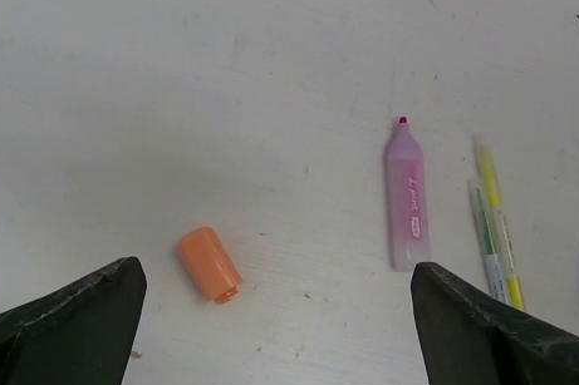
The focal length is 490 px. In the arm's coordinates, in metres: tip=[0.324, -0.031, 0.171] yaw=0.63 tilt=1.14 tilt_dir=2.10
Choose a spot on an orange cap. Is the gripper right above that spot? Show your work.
Orange cap: at (211, 268)
Going straight down, the gripper lands at: (229, 306)
Gap right in the image ≈ -0.013 m
Gap up in the image ≈ 0.019 m
Image right, in the arm's axes = (cos(yaw), sin(yaw)) = (cos(0.63), sin(0.63)) = (0.808, 0.589)
Image up, in the arm's axes = (-sin(yaw), cos(yaw)) = (-0.589, 0.808)
Move = gap right × image right + gap up × image up = -0.013 × (0.808, 0.589) + 0.019 × (-0.589, 0.808) = (-0.022, 0.008) m
Goal = tip + move = (0.324, -0.031) + (-0.022, 0.008) = (0.302, -0.023) m
Length of the move = √((-0.022)² + 0.008²) = 0.023 m
Lined up (within 0.02 m)? 0.023 ≥ 0.02, so no
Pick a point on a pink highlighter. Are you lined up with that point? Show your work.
Pink highlighter: at (410, 243)
Going straight down, the gripper lands at: (229, 306)
Gap right in the image ≈ 0.110 m
Gap up in the image ≈ 0.039 m
Image right, in the arm's axes = (cos(yaw), sin(yaw)) = (cos(0.63), sin(0.63)) = (0.808, 0.589)
Image up, in the arm's axes = (-sin(yaw), cos(yaw)) = (-0.589, 0.808)
Move = gap right × image right + gap up × image up = 0.110 × (0.808, 0.589) + 0.039 × (-0.589, 0.808) = (0.066, 0.096) m
Goal = tip + move = (0.324, -0.031) + (0.066, 0.096) = (0.390, 0.065) m
Length of the move = √(0.066² + 0.096²) = 0.116 m
Lined up (within 0.02 m)? 0.116 ≥ 0.02, so no
